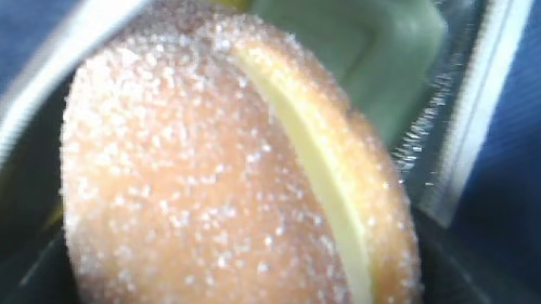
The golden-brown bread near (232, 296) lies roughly 5 cm from the fingertips.
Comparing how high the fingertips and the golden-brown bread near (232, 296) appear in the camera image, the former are higher.
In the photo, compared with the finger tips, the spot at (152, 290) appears lower.
